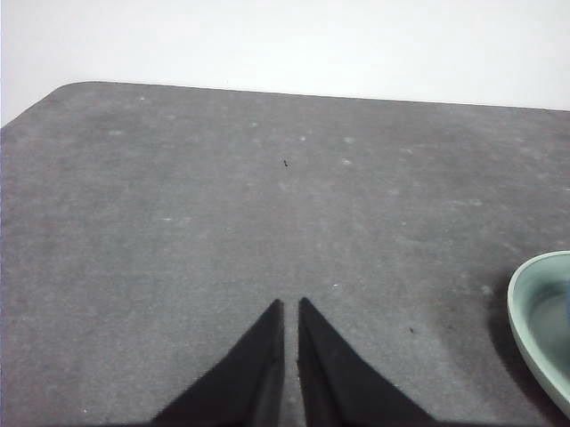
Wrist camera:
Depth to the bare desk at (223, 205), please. 0.39 metres
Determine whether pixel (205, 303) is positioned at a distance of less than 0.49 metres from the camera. yep
